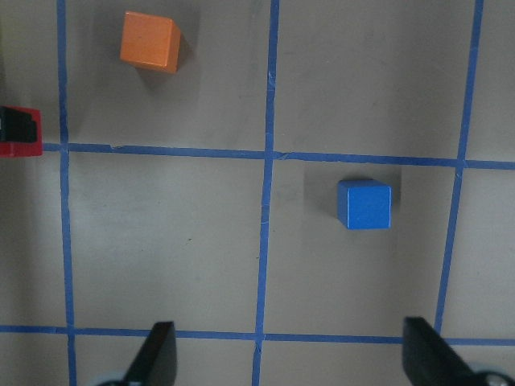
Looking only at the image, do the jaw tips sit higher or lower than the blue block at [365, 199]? lower
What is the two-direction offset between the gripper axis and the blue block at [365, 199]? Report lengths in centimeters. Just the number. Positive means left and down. -10.5, -2.3
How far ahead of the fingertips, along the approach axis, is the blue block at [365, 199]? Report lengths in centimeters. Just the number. 25.7
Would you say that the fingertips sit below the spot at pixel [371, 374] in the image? no
